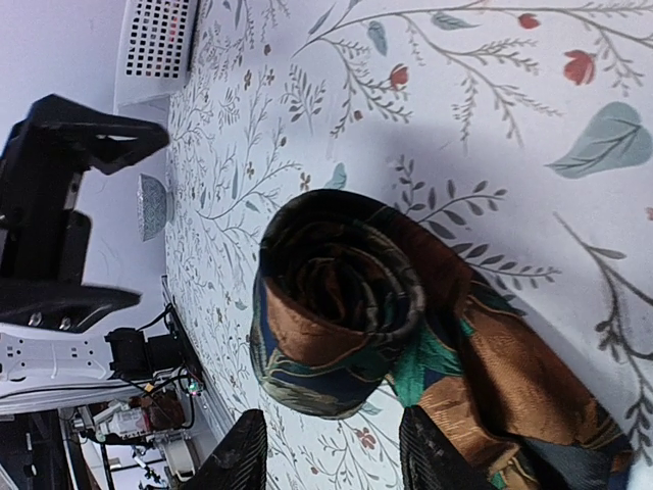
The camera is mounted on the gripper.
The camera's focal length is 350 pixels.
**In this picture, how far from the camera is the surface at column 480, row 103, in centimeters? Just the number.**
10.7

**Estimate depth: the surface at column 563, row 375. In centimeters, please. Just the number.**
8.8

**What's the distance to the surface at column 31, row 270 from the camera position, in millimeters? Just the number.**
138

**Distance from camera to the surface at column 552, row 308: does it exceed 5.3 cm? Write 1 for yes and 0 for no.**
1

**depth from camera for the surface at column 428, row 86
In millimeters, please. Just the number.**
125

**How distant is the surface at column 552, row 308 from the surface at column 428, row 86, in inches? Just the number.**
3.7

